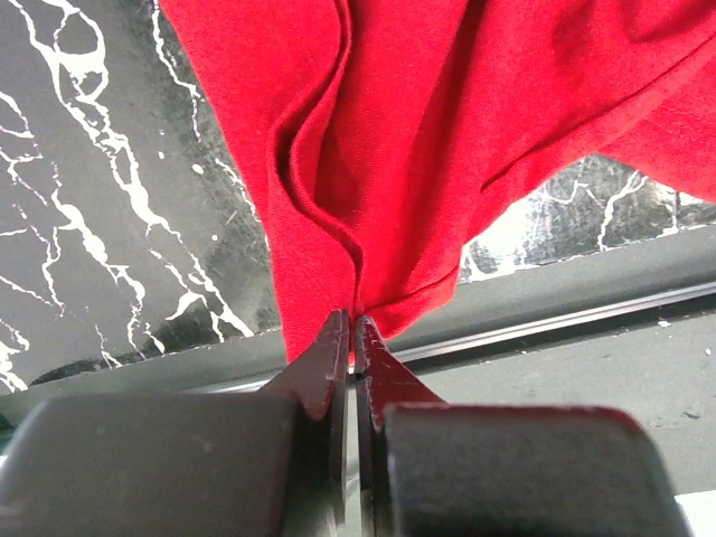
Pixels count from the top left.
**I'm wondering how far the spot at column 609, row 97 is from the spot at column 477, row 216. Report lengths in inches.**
2 in.

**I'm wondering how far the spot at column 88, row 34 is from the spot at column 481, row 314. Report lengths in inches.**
8 in.

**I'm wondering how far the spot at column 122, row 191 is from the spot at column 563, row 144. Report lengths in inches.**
7 in.

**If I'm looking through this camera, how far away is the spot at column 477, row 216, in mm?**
169 mm.

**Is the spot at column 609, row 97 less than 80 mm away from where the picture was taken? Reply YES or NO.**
NO.

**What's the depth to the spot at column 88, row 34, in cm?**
16 cm.

